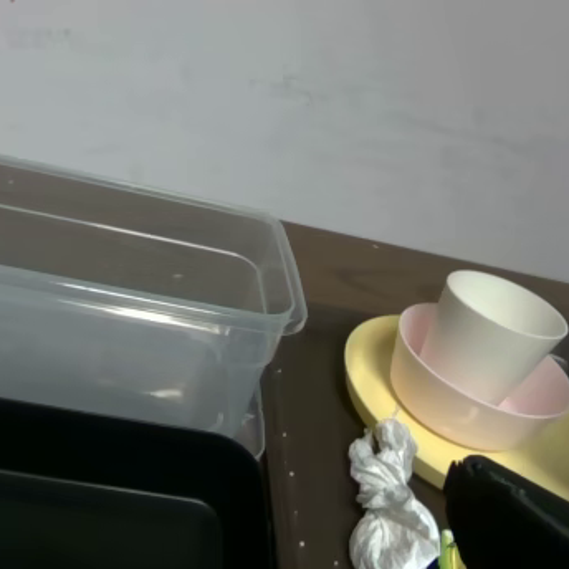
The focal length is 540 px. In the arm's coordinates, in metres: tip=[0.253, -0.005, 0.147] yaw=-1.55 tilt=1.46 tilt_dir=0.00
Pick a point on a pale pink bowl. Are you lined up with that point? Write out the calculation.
Pale pink bowl: pixel (488, 427)
Where the gripper would land, going straight down: below the image
Gap right in the image ≈ 0.212 m
Gap up in the image ≈ 0.179 m
Image right, in the arm's axes = (cos(yaw), sin(yaw)) = (cos(-1.55), sin(-1.55)) = (0.021, -1.000)
Image up, in the arm's axes = (-sin(yaw), cos(yaw)) = (1.000, 0.021)
Move = gap right × image right + gap up × image up = 0.212 × (0.021, -1.000) + 0.179 × (1.000, 0.021) = (0.183, -0.208) m
New position = tip + move = (0.253, -0.005) + (0.183, -0.208) = (0.436, -0.213) m
Length of the move = √(0.183² + (-0.208)²) = 0.277 m
Lined up (within 0.02 m)? 0.277 ≥ 0.02, so no
